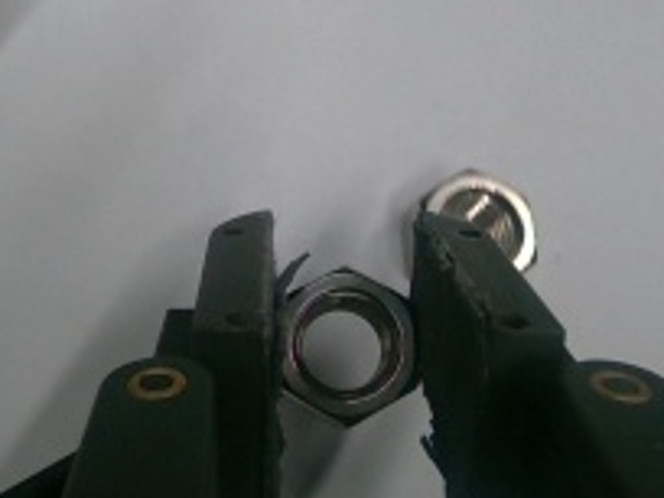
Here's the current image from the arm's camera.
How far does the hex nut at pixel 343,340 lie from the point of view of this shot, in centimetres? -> ~11.3 centimetres
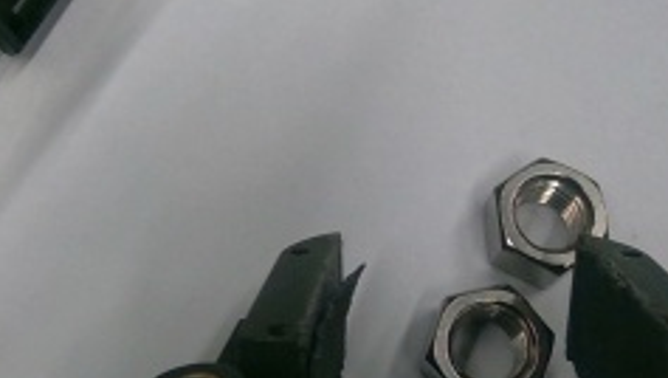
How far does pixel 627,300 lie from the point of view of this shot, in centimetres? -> ~7.4 centimetres
